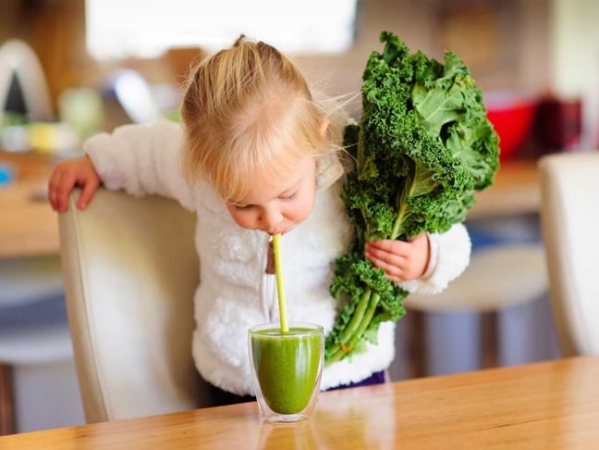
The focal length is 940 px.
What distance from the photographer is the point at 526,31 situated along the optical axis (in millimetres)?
4535

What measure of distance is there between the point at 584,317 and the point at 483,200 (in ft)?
2.58

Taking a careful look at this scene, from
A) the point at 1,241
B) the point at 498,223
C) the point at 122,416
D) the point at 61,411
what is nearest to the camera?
the point at 122,416

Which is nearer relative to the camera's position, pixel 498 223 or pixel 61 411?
pixel 61 411

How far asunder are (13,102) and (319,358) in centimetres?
409

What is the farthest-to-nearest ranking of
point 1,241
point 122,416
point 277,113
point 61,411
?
point 61,411, point 1,241, point 122,416, point 277,113

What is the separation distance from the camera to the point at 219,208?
3.92 ft

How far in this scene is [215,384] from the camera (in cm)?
123

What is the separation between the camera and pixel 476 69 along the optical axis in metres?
4.57

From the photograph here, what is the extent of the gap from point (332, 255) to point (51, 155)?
8.20ft

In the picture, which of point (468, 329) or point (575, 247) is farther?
point (468, 329)

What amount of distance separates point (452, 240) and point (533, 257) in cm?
123

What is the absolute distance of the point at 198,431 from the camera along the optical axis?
3.05 ft

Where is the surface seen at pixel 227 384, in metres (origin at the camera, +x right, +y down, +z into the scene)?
(-0.09, 0.21, 1.22)

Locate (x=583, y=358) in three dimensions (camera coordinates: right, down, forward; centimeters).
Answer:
(36, 17, 119)

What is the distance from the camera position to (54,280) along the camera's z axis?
7.19 feet

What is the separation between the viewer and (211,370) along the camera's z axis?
48.7 inches

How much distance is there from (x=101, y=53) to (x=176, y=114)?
7.22 ft

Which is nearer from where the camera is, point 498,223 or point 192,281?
point 192,281

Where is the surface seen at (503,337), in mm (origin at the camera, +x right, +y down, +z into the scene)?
(579, 319, 2665)

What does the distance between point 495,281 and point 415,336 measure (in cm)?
40

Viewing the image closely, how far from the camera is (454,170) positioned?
942 millimetres

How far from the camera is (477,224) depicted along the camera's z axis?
8.58 ft
